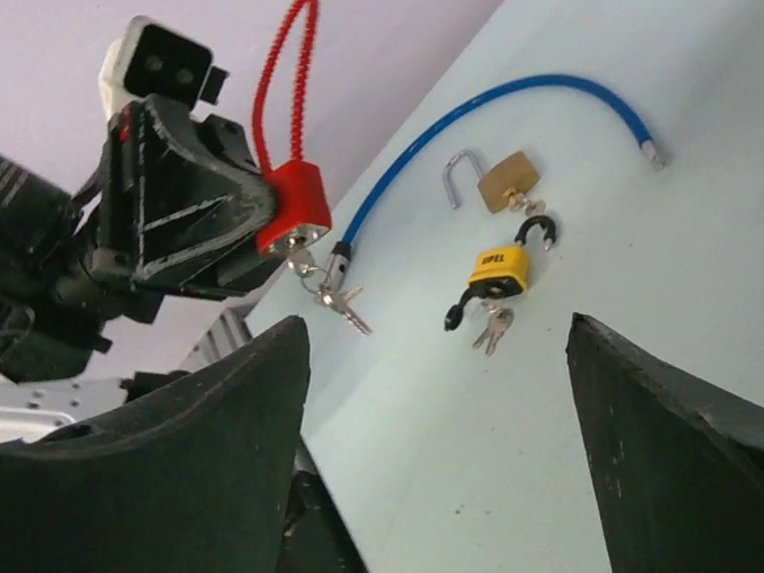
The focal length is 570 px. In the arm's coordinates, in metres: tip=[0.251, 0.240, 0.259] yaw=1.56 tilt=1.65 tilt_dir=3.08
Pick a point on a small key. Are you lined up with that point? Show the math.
Small key: pixel (499, 320)
Going straight down, the gripper lands at: (722, 561)
Error right in the image ≈ -0.111 m
Error up in the image ≈ 0.203 m
Image right, in the arm's axes = (cos(yaw), sin(yaw)) = (cos(1.56), sin(1.56)) = (0.011, 1.000)
Image up, in the arm's axes = (-sin(yaw), cos(yaw)) = (-1.000, 0.011)
Move = error right * image right + error up * image up = -0.111 * (0.011, 1.000) + 0.203 * (-1.000, 0.011) = (-0.204, -0.109) m
New position = tip + move = (0.251, 0.240) + (-0.204, -0.109) = (0.047, 0.131) m
Length of the move = sqrt((-0.204)^2 + (-0.109)^2) = 0.231 m
Lined up (within 0.02 m)? 0.231 >= 0.02, so no
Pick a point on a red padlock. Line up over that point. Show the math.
Red padlock: pixel (299, 224)
Going straight down, the gripper lands at: (722, 561)
Error right in the image ≈ -0.066 m
Error up in the image ≈ 0.078 m
Image right, in the arm's axes = (cos(yaw), sin(yaw)) = (cos(1.56), sin(1.56)) = (0.011, 1.000)
Image up, in the arm's axes = (-sin(yaw), cos(yaw)) = (-1.000, 0.011)
Move = error right * image right + error up * image up = -0.066 * (0.011, 1.000) + 0.078 * (-1.000, 0.011) = (-0.079, -0.065) m
New position = tip + move = (0.251, 0.240) + (-0.079, -0.065) = (0.172, 0.175) m
Length of the move = sqrt((-0.079)^2 + (-0.065)^2) = 0.102 m
Already lined up (within 0.02 m)? 0.102 >= 0.02, so no
